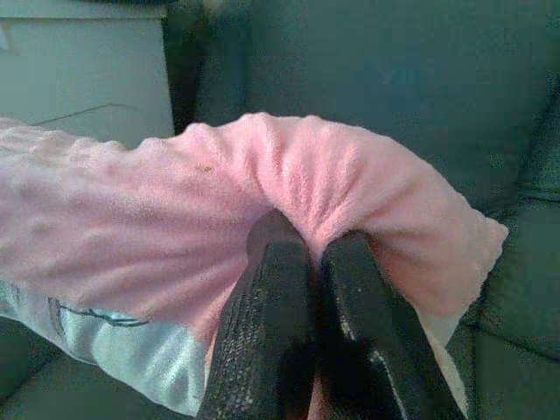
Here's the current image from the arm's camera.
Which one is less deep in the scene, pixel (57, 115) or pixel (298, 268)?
Pixel (298, 268).
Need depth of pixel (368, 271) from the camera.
Around 2.8 in.
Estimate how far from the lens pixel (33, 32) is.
Around 20.0 in.
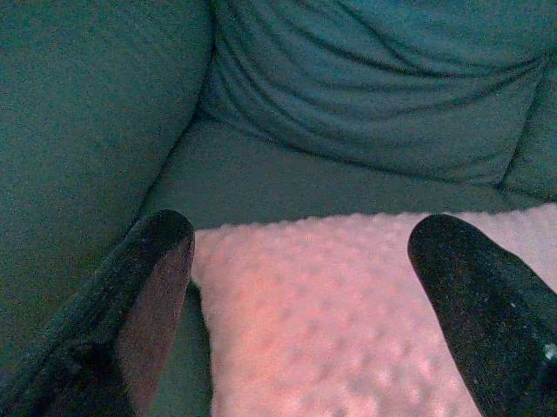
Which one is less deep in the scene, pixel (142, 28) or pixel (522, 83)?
Pixel (142, 28).
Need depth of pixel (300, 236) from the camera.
Around 10.7 in.
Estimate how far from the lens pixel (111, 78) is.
Around 11.6 in.
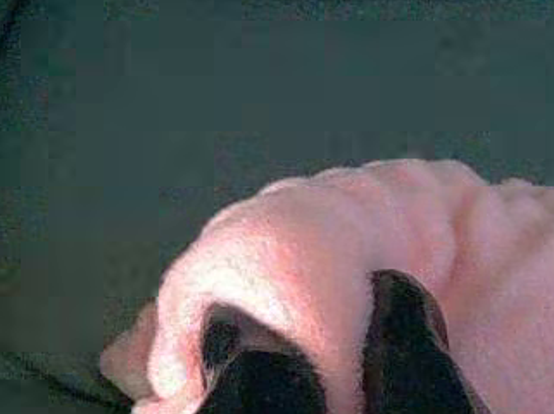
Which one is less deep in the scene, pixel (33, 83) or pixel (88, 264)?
Pixel (88, 264).
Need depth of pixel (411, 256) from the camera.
Around 4.2 in.
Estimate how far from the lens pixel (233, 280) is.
Around 3.3 in.
